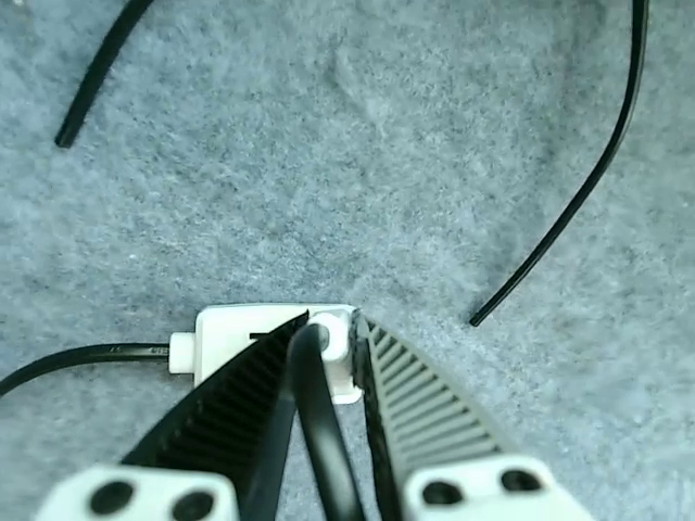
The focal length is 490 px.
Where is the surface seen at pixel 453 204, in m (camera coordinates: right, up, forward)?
(0.034, 0.018, 0.159)

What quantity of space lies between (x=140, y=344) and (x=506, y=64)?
0.141m

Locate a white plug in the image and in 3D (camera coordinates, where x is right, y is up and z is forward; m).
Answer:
(230, 332), at (-0.034, -0.021, 0.140)

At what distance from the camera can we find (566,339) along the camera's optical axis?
0.606ft

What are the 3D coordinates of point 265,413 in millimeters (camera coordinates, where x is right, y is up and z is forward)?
(-16, -29, 95)

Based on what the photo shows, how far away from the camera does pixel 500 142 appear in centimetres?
15.6

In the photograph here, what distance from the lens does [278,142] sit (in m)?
0.143

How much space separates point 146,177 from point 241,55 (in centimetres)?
4.3

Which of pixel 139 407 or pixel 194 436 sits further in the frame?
pixel 139 407

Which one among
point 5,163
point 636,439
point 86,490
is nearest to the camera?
point 86,490

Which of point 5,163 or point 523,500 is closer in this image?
point 523,500

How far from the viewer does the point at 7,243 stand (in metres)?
0.138

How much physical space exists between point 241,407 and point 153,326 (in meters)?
0.072

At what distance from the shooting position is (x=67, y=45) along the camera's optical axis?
0.126 m

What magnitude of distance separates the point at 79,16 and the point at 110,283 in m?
0.072

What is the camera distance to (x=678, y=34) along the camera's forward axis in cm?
15.7

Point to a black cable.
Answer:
(316, 435)

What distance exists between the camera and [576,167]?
6.44 inches

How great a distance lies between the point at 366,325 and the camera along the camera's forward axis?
12.1 centimetres
